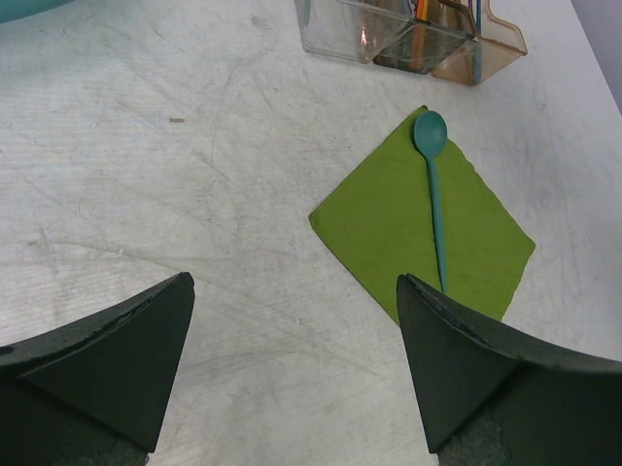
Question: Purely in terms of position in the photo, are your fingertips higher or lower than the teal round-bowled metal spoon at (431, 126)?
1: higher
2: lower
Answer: 2

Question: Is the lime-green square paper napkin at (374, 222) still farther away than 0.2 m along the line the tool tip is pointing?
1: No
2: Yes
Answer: 1

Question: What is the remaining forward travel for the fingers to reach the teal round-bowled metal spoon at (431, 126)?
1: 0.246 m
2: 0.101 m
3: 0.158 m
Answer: 1

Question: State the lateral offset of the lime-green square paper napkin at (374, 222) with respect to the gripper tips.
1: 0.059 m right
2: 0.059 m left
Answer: 1

